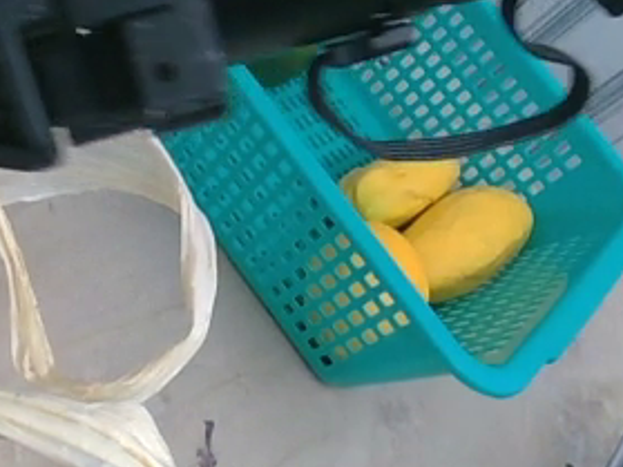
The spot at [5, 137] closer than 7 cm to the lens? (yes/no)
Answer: no
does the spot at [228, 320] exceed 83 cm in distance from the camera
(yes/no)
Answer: no
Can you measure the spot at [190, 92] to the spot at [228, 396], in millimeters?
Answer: About 311 mm, straight-line.
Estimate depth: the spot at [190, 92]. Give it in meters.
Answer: I'd estimate 0.131 m.
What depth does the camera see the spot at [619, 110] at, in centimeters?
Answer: That's 75.2 cm.
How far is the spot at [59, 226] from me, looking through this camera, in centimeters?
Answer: The depth is 41.0 cm.
